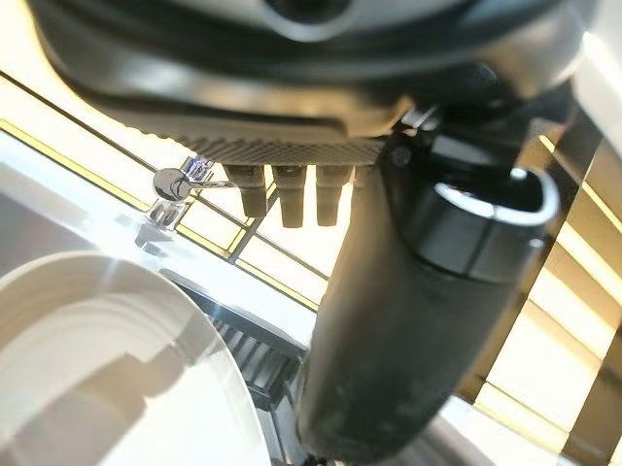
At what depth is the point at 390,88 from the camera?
0.049 metres

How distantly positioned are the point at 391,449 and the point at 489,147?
0.080 metres

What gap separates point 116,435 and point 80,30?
0.202 m

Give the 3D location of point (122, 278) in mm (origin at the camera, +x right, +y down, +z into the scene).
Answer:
(-117, 19, 174)

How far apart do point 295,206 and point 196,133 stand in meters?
0.085

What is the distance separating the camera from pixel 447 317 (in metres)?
0.056

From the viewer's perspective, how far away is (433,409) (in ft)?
0.239

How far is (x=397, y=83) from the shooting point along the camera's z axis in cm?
4.8

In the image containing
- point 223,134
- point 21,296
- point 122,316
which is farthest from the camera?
point 122,316

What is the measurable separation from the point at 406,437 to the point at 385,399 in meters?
0.017

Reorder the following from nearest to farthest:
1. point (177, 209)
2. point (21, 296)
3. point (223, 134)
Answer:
point (223, 134), point (21, 296), point (177, 209)

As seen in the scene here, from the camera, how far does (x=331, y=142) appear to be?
0.066 meters

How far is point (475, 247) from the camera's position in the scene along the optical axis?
49mm

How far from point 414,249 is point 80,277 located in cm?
17.7

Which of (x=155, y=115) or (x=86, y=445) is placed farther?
(x=86, y=445)

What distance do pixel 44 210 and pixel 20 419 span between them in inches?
11.33

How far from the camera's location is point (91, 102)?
0.056 meters

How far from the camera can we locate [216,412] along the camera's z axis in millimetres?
212

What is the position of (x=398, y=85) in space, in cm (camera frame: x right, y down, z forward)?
(1.2, -2.6, 4.9)

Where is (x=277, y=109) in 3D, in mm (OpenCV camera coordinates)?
(-9, -25, 54)

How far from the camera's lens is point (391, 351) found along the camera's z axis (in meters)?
0.063

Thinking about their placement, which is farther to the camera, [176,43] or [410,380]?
[410,380]

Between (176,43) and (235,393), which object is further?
(235,393)
